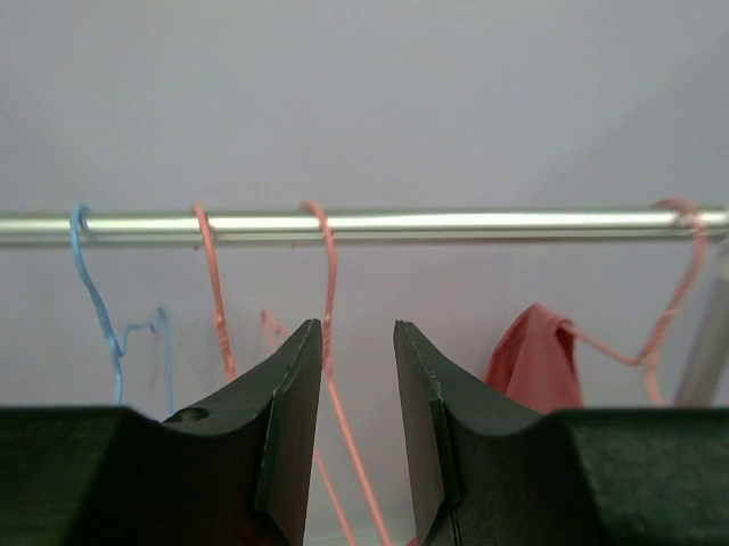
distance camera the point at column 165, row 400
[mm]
Somewhere near 530 mm.

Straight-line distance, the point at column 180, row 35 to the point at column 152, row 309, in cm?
About 27.4 cm apart.

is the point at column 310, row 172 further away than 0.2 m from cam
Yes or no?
yes

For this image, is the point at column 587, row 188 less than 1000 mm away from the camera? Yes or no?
yes

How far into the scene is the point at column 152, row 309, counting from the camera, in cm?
Its depth is about 48.0 cm.

